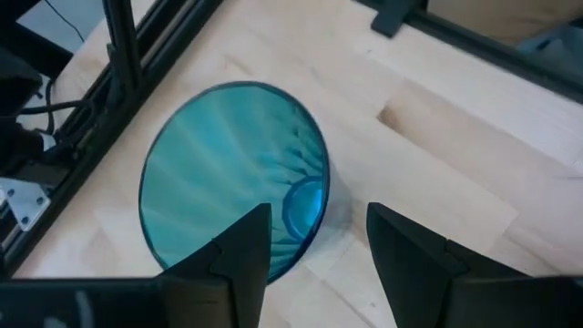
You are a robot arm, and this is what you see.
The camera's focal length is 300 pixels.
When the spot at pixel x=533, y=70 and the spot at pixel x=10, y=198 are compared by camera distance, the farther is the spot at pixel x=10, y=198.
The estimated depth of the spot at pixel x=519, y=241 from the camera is 21.0 cm.
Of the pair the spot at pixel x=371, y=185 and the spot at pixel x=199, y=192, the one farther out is the spot at pixel x=371, y=185.
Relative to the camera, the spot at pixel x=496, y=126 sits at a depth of 23.2 cm.
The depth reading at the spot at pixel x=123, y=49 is 31.6 cm.
